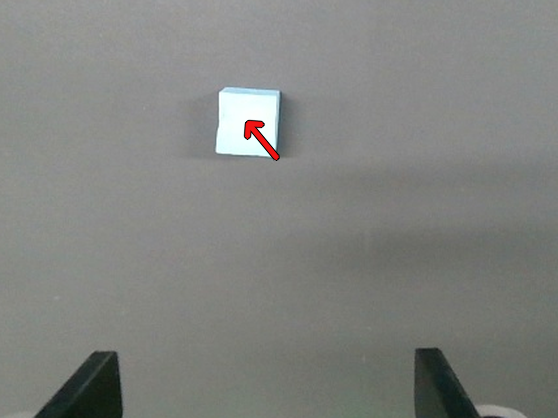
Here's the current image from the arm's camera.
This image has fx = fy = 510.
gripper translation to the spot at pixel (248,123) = Left by 0.04 m / up by 0.10 m / forward by 0.35 m
